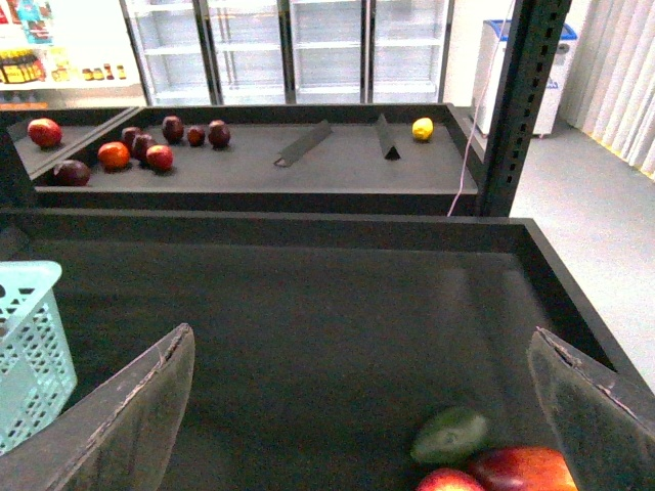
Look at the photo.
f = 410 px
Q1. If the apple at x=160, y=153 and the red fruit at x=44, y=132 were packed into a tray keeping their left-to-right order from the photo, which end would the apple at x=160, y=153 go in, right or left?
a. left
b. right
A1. b. right

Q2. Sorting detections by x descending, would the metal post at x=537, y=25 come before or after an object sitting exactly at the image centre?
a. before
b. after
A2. a. before

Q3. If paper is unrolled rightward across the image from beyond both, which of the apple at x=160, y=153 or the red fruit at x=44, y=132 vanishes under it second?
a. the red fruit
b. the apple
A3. b. the apple

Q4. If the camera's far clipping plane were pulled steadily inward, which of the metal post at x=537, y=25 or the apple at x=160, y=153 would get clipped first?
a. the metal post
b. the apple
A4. b. the apple

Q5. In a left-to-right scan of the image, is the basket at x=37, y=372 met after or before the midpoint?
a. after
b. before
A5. b. before

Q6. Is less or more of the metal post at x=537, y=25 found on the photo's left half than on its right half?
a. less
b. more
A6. a. less

